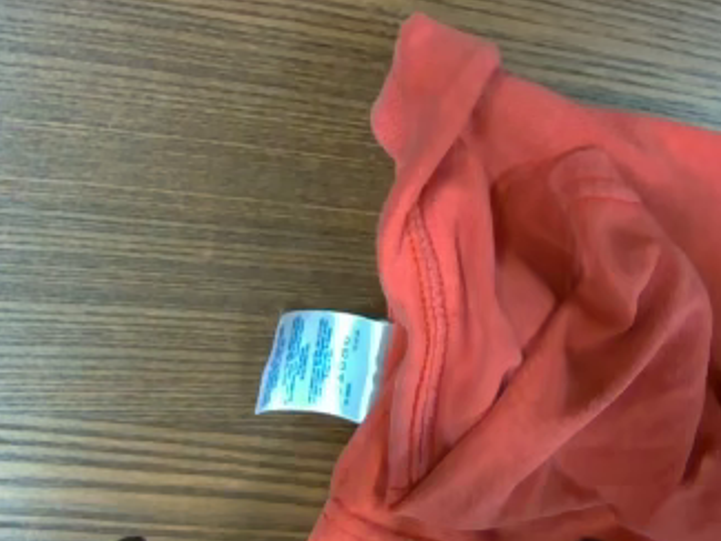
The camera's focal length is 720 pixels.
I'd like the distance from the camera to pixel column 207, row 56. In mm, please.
About 198 mm.
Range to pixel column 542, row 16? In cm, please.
About 21.4 cm.
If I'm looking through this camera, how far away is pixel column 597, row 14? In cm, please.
About 21.8 cm.
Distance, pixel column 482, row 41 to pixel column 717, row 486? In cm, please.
About 16.1 cm.
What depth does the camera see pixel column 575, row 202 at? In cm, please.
About 21.2 cm.
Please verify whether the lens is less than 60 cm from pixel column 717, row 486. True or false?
True.
